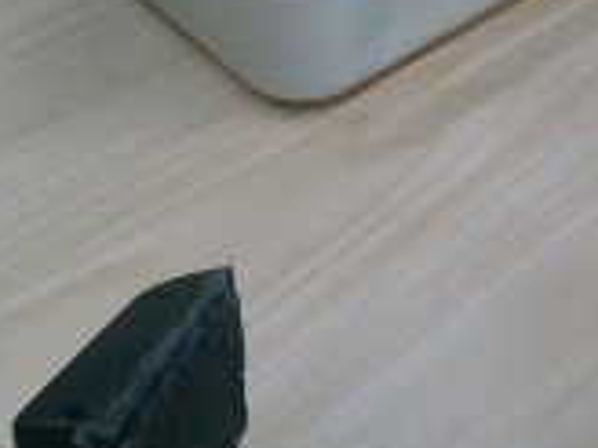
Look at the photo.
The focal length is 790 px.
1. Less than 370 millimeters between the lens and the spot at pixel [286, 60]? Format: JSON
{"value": true}
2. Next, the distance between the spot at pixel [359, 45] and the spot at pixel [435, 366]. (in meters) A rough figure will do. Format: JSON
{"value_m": 0.10}
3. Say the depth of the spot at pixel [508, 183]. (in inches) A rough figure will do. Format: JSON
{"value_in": 9}
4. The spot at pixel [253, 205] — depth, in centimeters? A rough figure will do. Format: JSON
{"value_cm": 22}
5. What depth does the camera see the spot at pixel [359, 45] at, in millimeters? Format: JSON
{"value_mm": 229}
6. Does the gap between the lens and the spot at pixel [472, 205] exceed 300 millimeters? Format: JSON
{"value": false}
